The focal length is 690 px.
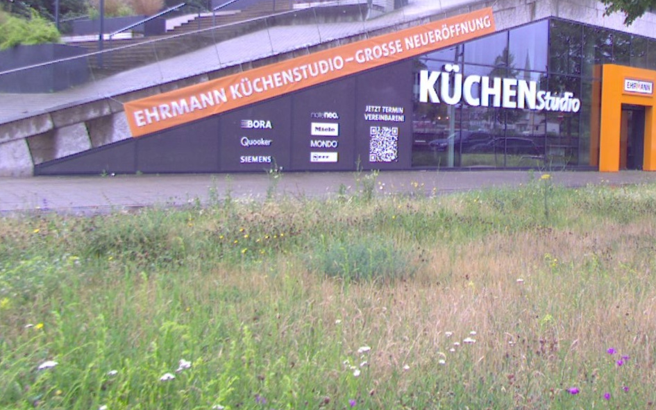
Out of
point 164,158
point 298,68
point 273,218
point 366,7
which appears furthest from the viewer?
point 366,7

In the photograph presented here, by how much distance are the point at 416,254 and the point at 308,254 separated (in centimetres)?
110

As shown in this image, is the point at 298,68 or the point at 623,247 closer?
the point at 623,247

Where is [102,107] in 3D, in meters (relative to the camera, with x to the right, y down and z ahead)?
(-5.02, -2.14, 16.21)

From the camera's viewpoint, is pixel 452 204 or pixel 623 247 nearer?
pixel 623 247

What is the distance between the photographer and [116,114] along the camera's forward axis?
53.8 ft

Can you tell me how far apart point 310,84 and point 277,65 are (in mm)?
1073

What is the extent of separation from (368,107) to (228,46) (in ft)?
15.4

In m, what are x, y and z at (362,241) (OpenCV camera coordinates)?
(0.32, 0.33, 6.44)

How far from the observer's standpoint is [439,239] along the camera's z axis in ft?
25.3

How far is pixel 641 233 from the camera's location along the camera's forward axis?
8.69 metres

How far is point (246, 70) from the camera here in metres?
17.8

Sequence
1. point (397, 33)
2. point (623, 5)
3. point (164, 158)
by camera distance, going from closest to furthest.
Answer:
point (623, 5), point (164, 158), point (397, 33)

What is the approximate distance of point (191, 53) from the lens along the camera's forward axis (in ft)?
68.1

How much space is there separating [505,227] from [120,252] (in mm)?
4174

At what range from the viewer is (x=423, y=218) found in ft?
28.5

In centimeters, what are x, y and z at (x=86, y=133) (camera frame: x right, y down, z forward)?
(-532, -156, 1615)

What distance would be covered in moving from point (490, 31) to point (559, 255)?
1610 centimetres

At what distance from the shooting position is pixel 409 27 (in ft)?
66.2

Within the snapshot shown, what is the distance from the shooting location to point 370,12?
21929 mm

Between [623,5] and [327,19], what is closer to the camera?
[623,5]

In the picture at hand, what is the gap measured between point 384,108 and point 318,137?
7.66 ft

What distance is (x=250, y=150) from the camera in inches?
713
